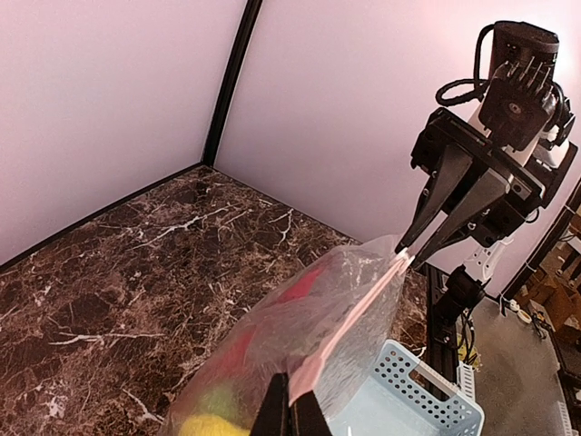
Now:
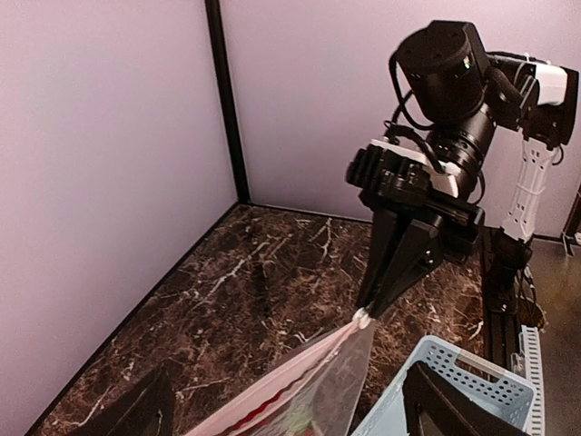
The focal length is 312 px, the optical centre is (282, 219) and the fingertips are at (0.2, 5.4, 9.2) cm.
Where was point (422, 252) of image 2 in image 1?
[486, 208]
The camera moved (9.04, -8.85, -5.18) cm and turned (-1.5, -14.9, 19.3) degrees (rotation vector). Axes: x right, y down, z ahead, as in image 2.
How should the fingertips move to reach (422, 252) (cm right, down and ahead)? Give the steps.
In image 1: (486, 208)
Lens distortion: too large to triangulate
Estimated depth ≈ 20.1 cm
Right of the camera ≈ 9.7 cm
Down from the camera ≈ 2.3 cm
From the fingertips = (right, down, depth) - fingertips = (9.7, 2.3, 20.1) - (0.2, 5.4, 9.2) = (9.5, -3.1, 10.9) cm
Would closing now pinch that exact spot? no
